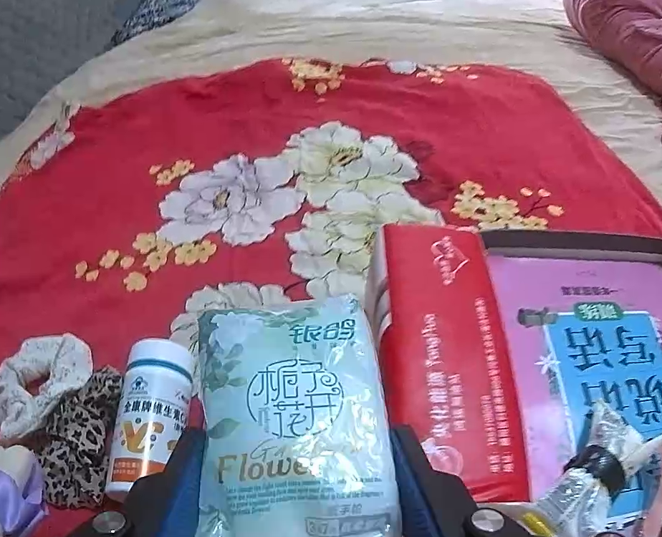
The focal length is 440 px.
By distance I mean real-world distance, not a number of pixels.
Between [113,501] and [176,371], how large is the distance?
0.098 m

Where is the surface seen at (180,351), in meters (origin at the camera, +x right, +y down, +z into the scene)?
(-0.102, 0.056, 0.284)

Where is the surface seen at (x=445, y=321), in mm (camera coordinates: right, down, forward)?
(61, 27, 227)

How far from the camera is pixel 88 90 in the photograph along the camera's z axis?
2.586 ft

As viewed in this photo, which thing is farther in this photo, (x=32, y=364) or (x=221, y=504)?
(x=32, y=364)

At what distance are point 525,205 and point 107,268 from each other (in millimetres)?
425

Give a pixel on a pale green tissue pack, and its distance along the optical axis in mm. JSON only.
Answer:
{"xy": [298, 424], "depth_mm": 103}

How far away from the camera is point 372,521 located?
0.091 meters

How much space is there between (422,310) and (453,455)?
0.267ft

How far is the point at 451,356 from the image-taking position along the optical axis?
0.212 meters

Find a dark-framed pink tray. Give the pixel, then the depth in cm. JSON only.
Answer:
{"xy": [605, 345], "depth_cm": 29.7}

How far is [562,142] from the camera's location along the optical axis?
51.0cm

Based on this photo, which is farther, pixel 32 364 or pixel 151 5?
pixel 151 5

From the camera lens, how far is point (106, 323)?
341 millimetres

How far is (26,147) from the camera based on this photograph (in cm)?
64.0

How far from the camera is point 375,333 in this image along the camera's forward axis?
0.781 feet

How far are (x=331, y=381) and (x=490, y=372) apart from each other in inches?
4.96

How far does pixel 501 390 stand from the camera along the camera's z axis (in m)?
0.199
